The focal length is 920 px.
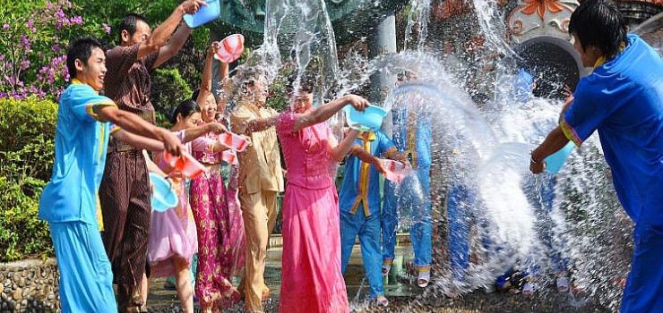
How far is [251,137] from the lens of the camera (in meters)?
6.88

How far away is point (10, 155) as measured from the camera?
6.69 metres

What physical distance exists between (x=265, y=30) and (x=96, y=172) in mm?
2819

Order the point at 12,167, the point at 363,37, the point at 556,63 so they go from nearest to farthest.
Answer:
the point at 12,167
the point at 363,37
the point at 556,63

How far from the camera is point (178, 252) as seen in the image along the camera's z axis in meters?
5.91

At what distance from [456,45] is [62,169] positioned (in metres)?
3.67

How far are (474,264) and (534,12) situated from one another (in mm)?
6833

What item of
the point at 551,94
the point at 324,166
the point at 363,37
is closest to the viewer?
the point at 324,166

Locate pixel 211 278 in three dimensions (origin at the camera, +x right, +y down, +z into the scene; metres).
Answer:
(-0.85, 0.87, 6.51)

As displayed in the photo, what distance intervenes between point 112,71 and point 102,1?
992 centimetres

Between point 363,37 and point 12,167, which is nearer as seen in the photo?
point 12,167

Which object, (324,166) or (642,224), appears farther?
(324,166)

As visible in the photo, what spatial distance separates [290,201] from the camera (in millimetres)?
5652

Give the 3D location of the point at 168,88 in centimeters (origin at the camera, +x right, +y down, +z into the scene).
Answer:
(-263, -110, 1484)

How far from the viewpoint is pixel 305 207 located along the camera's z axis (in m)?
5.60

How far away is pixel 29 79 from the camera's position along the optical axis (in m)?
13.1

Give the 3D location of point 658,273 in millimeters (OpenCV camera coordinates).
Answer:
(1289, 462, 3617)

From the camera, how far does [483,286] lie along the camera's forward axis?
736 centimetres

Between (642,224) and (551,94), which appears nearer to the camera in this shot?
(642,224)

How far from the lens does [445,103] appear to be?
655 centimetres

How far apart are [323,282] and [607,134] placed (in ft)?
7.05

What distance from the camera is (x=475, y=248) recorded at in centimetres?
646

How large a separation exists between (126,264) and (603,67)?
115 inches
